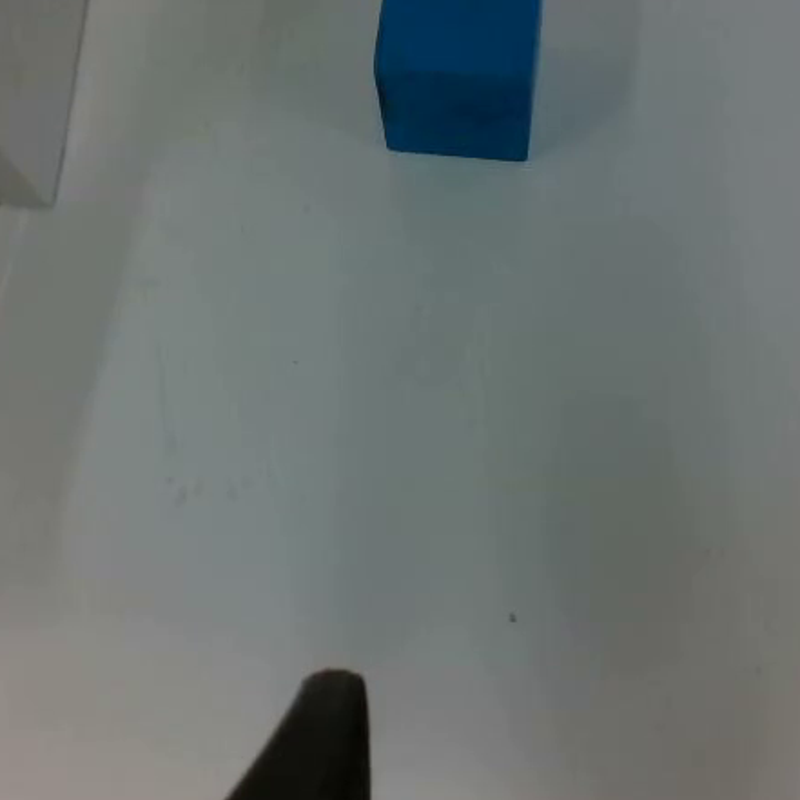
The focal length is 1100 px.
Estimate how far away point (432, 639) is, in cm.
34.0
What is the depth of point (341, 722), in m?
0.103
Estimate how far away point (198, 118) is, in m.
0.393
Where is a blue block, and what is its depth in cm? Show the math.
Location: (458, 46)
Endpoints: (377, 61), (534, 73)
Size in the image = √((534 − 377)² + (73 − 61)²) = 157 px
True size ≈ 4.8 cm
Depth = focal length × true size / size in the image = 1100 × 4.8 / 157 = 33.6 cm
